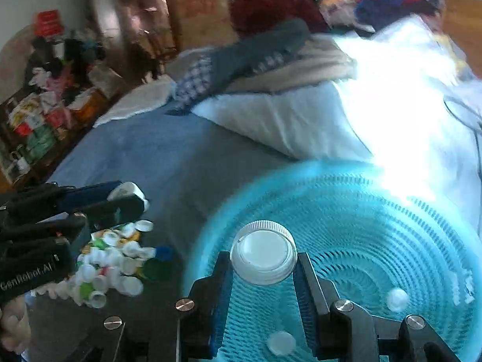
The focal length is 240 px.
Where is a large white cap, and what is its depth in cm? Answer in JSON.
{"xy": [263, 253], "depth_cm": 11.4}
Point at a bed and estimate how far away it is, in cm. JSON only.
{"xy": [138, 160], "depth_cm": 66.0}
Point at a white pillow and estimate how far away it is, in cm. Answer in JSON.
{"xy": [284, 121], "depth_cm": 62.9}
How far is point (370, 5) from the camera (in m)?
1.089
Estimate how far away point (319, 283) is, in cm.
9.1
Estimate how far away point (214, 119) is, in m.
0.765
